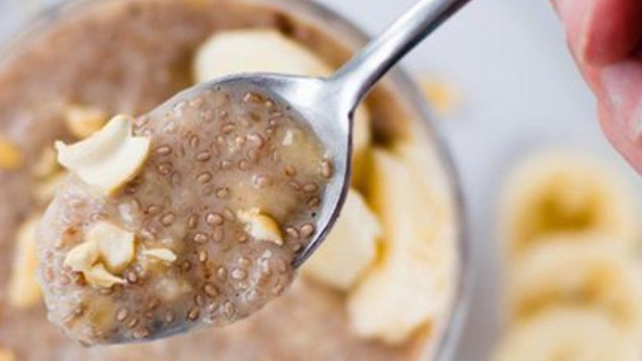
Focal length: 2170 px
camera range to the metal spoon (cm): 31
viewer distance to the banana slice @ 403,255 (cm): 35
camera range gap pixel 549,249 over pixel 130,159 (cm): 8
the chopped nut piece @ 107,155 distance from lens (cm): 30
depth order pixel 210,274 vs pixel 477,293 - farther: pixel 477,293
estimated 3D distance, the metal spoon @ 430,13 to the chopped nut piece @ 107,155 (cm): 5
